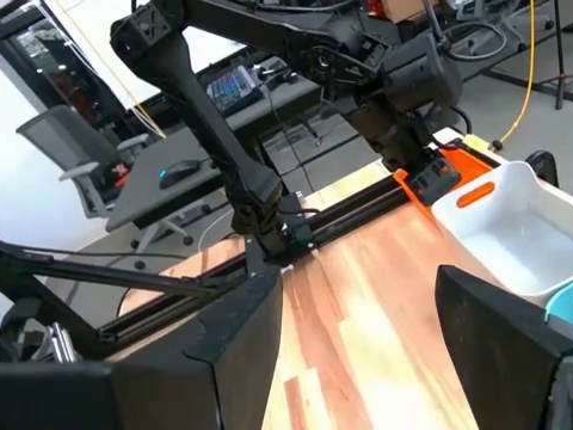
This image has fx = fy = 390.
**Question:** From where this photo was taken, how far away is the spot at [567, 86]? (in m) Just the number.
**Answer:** 2.20

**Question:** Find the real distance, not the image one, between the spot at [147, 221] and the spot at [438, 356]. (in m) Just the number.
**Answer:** 0.86

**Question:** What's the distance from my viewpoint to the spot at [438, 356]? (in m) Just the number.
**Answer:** 0.41

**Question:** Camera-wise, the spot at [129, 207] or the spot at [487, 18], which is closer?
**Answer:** spot at [129, 207]

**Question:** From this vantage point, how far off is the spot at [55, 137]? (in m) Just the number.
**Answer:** 2.62

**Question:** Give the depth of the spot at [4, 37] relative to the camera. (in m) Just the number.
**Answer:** 3.15

